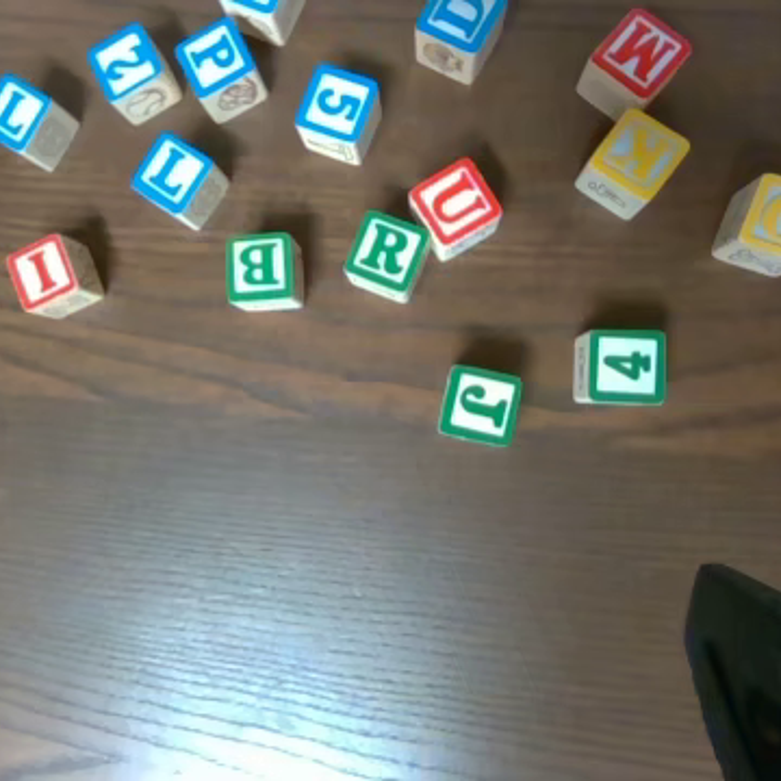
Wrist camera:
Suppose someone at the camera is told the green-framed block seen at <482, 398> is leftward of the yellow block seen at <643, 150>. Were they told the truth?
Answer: yes
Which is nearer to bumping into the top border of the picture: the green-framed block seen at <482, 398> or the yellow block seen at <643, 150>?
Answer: the yellow block
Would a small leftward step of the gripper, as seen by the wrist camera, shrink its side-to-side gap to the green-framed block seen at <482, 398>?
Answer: no
